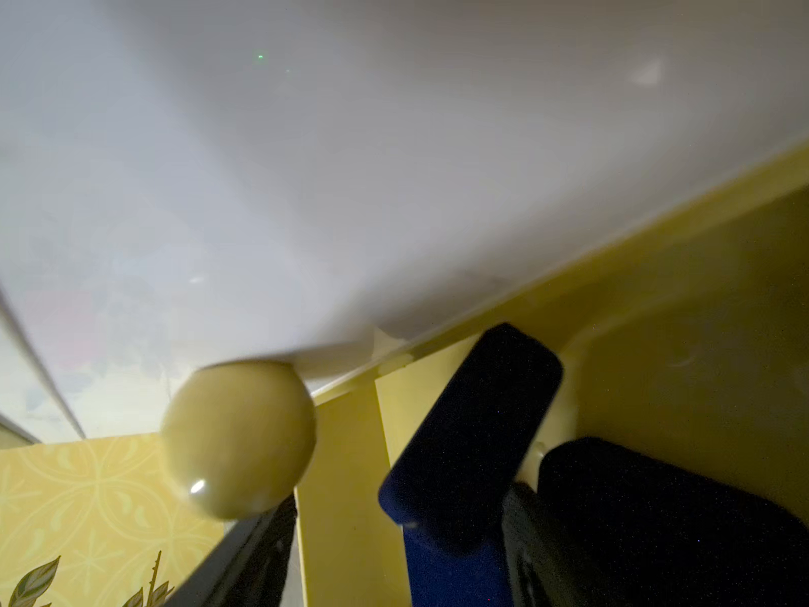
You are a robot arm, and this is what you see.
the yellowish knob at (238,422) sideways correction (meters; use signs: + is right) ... -0.03
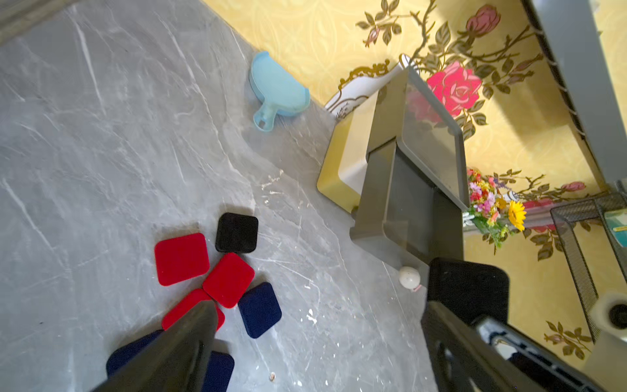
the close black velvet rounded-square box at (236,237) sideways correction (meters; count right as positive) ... -0.12
